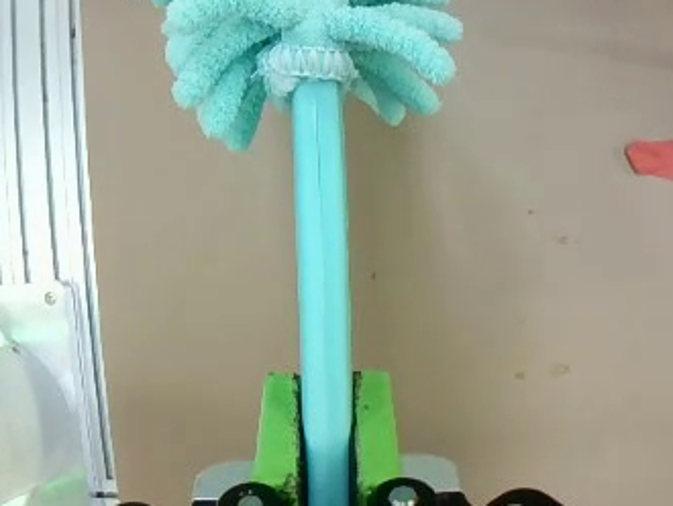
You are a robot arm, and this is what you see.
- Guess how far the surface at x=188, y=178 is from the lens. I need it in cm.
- 44.7 centimeters.
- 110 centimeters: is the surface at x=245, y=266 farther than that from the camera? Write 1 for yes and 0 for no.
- 0
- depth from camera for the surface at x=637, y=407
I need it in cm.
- 42.2 centimeters.
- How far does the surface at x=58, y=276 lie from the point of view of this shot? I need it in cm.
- 60.2 centimeters.
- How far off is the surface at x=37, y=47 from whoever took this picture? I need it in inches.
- 23.7 inches.
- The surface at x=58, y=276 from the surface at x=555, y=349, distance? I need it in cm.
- 41.1 centimeters.
